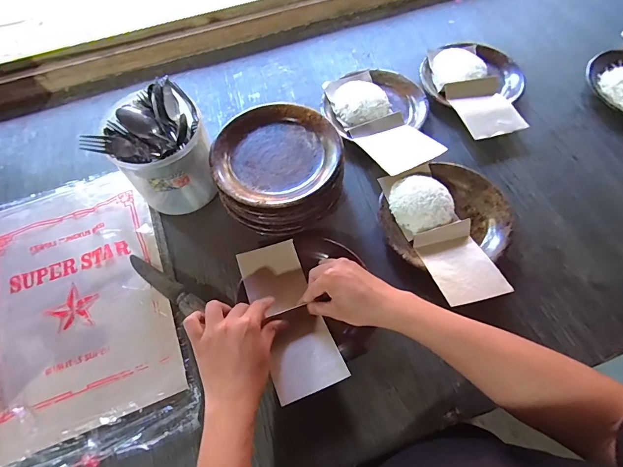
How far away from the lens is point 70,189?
2.028 ft

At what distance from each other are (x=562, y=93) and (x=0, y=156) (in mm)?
1056

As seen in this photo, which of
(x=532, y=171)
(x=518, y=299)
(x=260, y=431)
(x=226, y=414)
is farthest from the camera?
(x=532, y=171)

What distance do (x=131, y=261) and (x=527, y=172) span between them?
0.651 metres

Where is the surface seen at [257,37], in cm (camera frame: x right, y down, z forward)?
(-11.6, -41.8, 78.3)

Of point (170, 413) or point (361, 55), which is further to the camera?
point (361, 55)

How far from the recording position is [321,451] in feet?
1.440

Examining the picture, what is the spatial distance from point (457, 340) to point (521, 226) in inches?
10.17

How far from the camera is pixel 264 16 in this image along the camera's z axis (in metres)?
0.776

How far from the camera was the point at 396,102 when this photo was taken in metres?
0.680

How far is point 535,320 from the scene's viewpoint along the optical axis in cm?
49.7

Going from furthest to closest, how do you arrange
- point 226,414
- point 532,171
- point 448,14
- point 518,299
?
point 448,14 > point 532,171 > point 518,299 > point 226,414

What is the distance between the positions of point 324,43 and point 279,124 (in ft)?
1.082

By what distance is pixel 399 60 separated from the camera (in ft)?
2.500

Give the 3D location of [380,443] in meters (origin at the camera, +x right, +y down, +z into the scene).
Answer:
(0.082, 0.250, 0.437)

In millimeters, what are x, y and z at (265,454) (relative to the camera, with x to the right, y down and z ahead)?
(-55, 264, 438)

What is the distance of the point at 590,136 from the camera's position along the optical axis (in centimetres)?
64.4

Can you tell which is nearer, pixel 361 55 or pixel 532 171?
pixel 532 171

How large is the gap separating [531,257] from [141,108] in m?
0.604

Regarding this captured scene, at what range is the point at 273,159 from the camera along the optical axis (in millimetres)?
549

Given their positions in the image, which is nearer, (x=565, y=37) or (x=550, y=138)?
(x=550, y=138)

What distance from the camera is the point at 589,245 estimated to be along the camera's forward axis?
0.544 m

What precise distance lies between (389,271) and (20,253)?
1.853 feet
